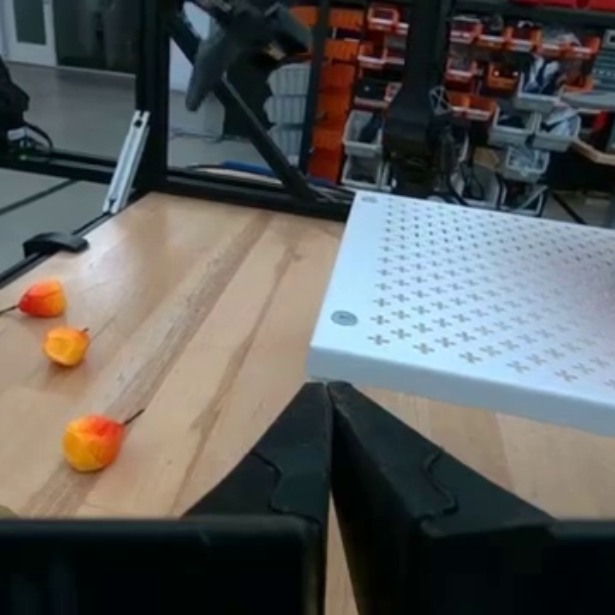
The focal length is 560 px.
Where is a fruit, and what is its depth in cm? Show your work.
Location: (67, 341)
Endpoints: (43, 346), (88, 346)
Apparent size = 88 - 43 = 45 px
Real size ≈ 3.0 cm
Depth = focal length · real size / apparent size = 560 · 3.0 / 45 = 37.3 cm
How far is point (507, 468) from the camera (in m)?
0.349
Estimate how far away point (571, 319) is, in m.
0.230
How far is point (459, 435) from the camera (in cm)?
37.3
